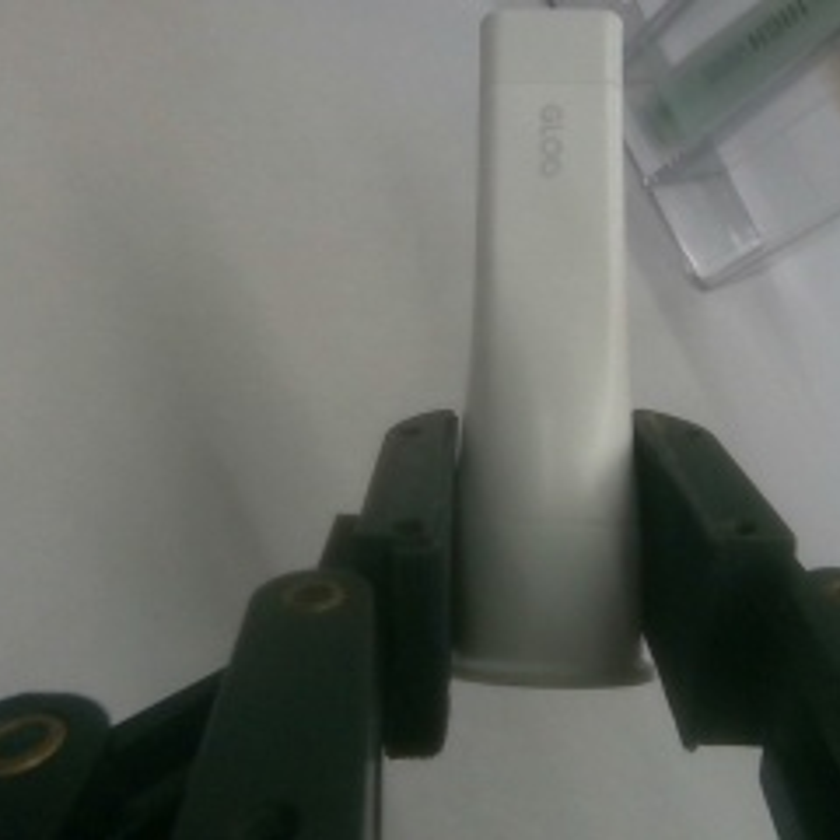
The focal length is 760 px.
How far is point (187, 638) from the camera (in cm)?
13.7
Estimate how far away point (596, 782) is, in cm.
17.5
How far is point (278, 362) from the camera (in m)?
0.165
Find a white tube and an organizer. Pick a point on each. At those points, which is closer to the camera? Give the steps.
White tube: at (544, 572), depth ≈ 7.4 cm
Organizer: at (799, 96), depth ≈ 22.0 cm
Comparison: 7.4 < 22.0
Answer: white tube
